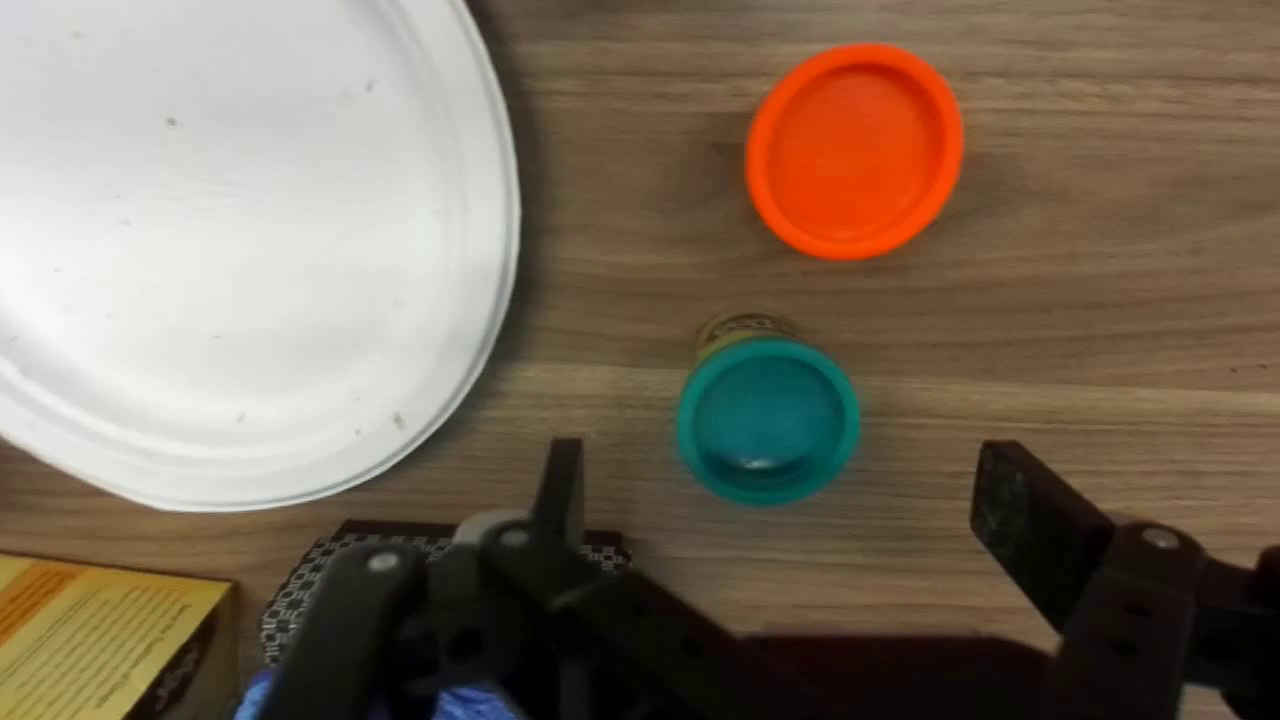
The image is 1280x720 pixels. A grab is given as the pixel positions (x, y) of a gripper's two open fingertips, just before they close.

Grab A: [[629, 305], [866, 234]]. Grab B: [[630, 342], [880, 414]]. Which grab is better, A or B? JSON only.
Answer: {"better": "B", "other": "slips"}

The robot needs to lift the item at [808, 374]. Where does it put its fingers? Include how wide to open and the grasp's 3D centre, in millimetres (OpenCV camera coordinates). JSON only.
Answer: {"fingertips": [[645, 417], [868, 354]], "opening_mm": 73, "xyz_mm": [35, 7, 232]}

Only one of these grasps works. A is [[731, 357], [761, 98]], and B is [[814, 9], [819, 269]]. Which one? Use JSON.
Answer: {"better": "B", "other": "finger_hits_object"}

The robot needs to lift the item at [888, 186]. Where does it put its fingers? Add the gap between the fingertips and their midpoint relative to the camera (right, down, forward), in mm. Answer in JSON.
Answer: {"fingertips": [[770, 264], [894, 11]], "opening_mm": 73, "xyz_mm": [51, -61, 204]}

